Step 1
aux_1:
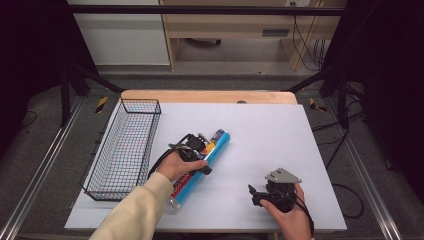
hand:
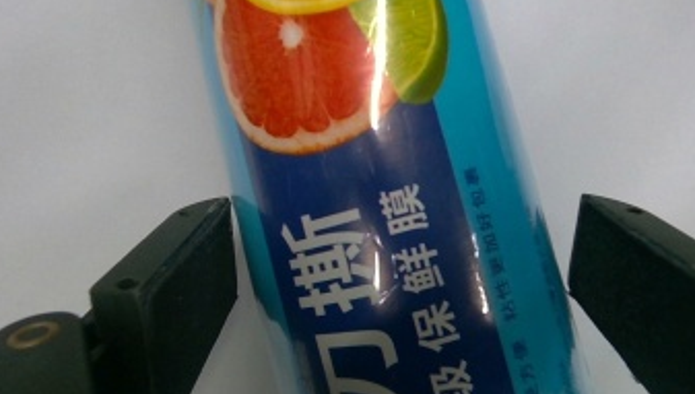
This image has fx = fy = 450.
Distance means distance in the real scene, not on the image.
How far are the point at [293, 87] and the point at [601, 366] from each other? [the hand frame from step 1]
around 11.9 cm
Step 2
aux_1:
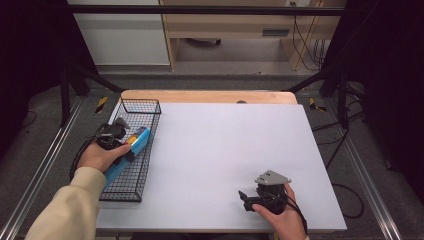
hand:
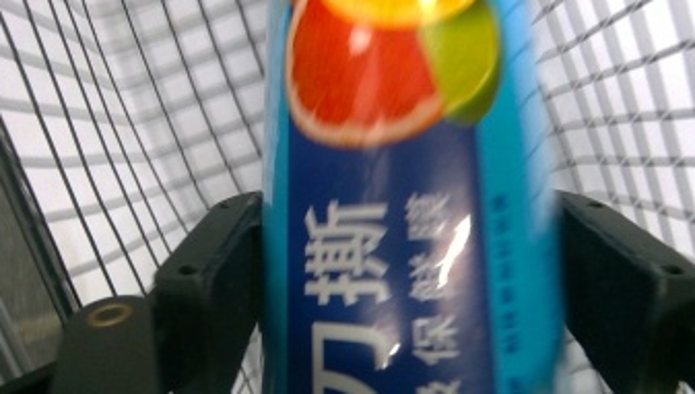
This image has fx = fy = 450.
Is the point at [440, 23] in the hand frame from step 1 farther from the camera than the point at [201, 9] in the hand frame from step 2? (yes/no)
no
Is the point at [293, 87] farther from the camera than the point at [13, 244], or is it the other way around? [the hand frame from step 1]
the point at [13, 244]
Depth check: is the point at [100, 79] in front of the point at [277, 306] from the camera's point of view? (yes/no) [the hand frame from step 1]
no
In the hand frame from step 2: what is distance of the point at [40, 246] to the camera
around 9.9 cm
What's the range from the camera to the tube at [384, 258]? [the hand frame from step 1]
around 6.5 cm
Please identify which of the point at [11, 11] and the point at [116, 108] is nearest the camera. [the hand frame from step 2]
the point at [11, 11]
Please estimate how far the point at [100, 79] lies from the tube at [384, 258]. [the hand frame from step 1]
around 9.8 cm
